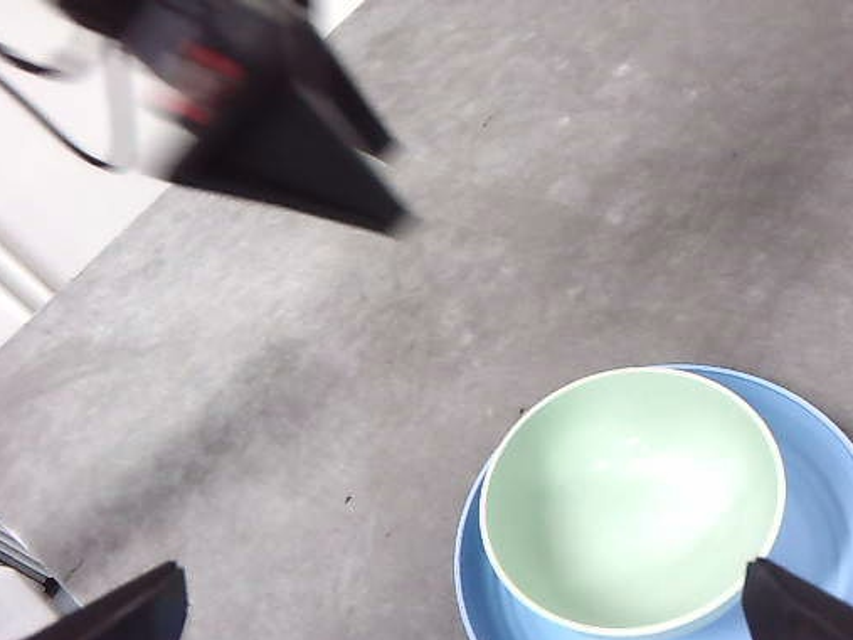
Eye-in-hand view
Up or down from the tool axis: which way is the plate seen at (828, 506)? It's down.
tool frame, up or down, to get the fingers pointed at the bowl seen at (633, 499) It's down.
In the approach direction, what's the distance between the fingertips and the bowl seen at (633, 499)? Around 9.6 in forward.
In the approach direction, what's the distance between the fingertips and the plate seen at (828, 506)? Around 8.1 in forward.
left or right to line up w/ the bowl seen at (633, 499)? Right, judging by the image.
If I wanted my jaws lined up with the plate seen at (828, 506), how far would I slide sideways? Around 6.6 in right.
